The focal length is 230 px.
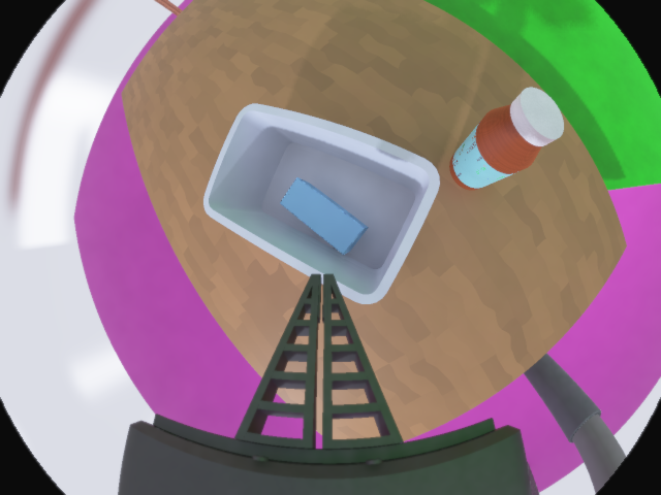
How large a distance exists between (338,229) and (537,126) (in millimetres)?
167

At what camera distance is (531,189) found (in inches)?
6.77

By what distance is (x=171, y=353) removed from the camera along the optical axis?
1.655m

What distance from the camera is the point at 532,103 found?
2.46 inches

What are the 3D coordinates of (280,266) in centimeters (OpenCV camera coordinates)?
(-5.8, 2.2, 25.8)

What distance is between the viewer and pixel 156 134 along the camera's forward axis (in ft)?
1.026

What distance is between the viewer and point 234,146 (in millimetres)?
168

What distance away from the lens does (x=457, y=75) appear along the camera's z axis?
0.179m

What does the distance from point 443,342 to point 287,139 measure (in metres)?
0.284

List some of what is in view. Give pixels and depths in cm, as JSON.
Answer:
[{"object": "bottle", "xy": [507, 140], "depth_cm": 9.0}, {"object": "block", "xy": [323, 216], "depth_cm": 19.9}, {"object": "bin", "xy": [359, 190], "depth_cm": 22.2}]

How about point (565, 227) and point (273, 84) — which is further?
point (273, 84)

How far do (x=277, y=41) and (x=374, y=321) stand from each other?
1.342 feet

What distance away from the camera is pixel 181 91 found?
289mm

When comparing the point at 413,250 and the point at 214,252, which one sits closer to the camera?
the point at 413,250

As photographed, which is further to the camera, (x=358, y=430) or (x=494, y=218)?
(x=358, y=430)

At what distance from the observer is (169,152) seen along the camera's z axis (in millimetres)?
301

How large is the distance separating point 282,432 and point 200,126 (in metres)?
2.043

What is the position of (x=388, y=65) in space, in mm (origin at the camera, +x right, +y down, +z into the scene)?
(69, -215, 199)
